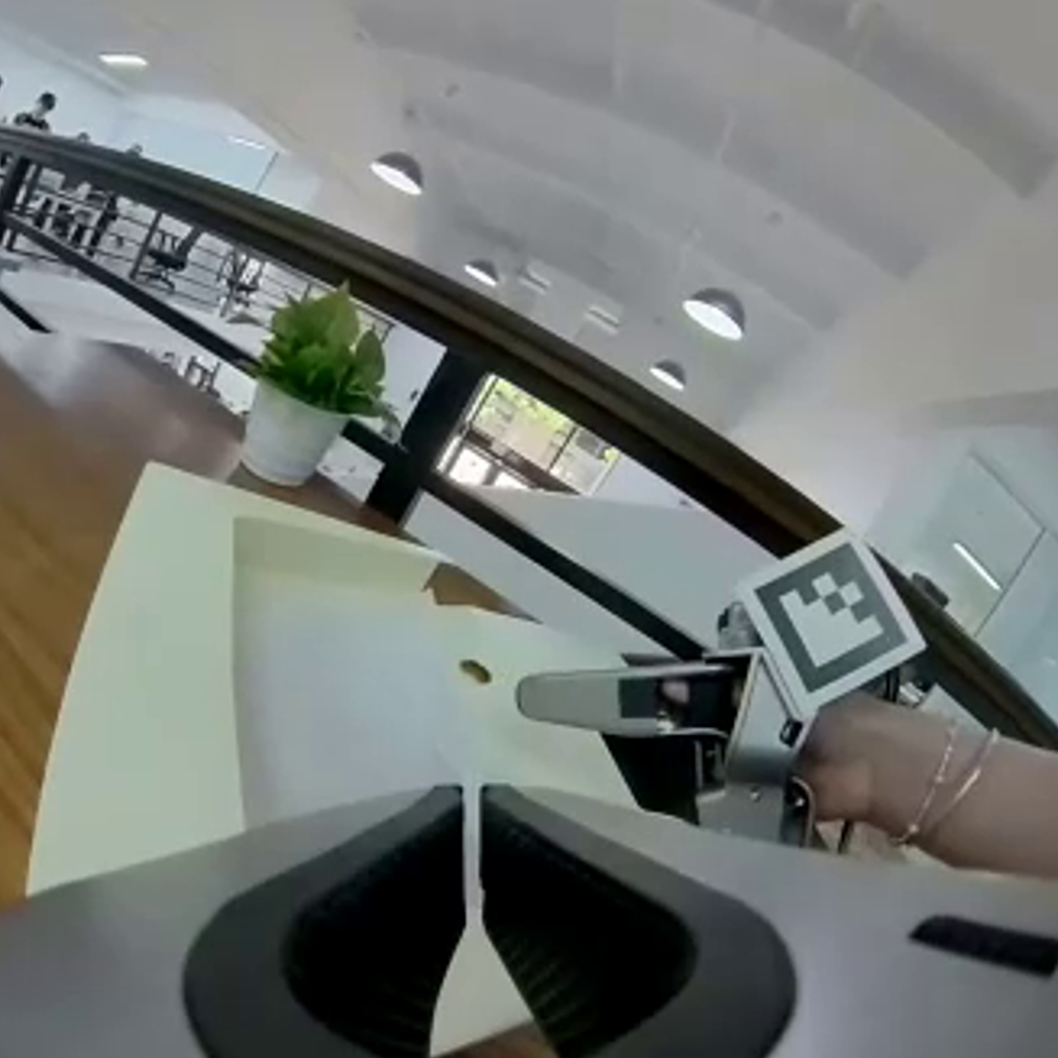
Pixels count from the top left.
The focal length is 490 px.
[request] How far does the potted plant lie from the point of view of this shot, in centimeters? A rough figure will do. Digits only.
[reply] 45
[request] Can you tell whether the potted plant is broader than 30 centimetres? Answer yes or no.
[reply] no
